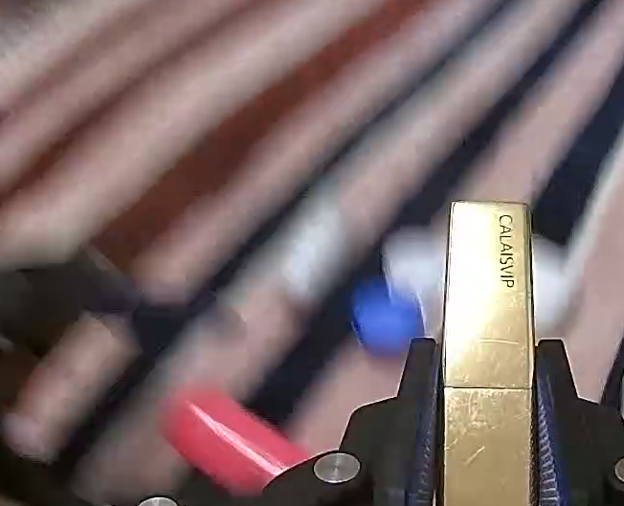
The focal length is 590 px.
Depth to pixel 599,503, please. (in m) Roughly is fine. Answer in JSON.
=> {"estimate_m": 0.07}
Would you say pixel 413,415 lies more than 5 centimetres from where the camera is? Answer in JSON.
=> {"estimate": true}
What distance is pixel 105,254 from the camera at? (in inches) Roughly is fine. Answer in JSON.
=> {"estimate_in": 14}
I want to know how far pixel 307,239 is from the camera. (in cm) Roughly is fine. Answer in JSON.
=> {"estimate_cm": 29}
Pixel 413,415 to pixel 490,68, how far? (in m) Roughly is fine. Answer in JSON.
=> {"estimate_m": 0.36}
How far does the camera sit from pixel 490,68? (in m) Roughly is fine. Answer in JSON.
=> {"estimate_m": 0.39}
